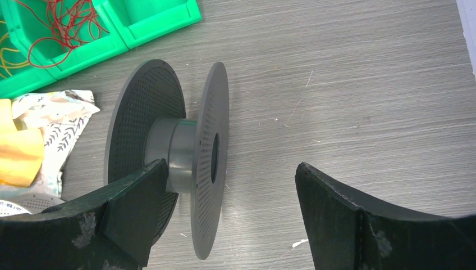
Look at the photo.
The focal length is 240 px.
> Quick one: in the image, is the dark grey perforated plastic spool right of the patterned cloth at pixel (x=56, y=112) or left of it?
right
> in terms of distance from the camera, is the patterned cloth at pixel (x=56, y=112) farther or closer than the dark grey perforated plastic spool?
farther
